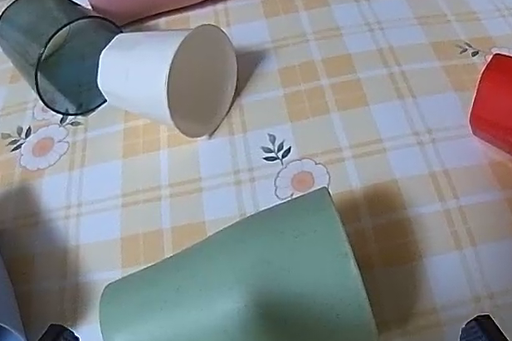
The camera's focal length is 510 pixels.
Q: Which way must the white cup located at <170, 76> move to reach the green cup located at <266, 297>, left or right?
A: right
Q: Up or down: where is the white cup located at <170, 76> in the image relative to the green cup located at <266, 297>?
A: up
